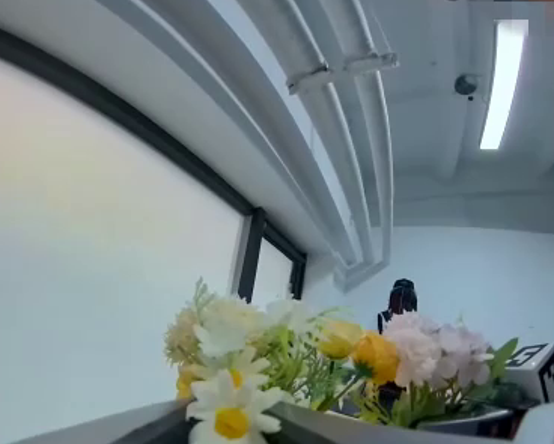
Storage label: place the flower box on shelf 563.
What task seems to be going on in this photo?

The gripper seems to be handling or arranging flowers.

How far is the spot at (244, 154) from where the picture was taken (cm)?

Looks like 95.0 centimetres.

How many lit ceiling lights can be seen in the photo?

One

Which is closer to where the photo was taken from, the spot at (202, 228) or the spot at (169, 184)?

the spot at (169, 184)

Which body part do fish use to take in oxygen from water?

Fish use their gills to take in oxygen from water.

So how far away from us is the spot at (151, 82) in this picture (cm)?

Close to 62.1 centimetres.

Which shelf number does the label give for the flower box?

563

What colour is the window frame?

Black

Ranking the spot at (348, 303) and the white daisy at pixel (229, 428) by distance from the camera, which comes out farther?

The spot at (348, 303) is more distant.

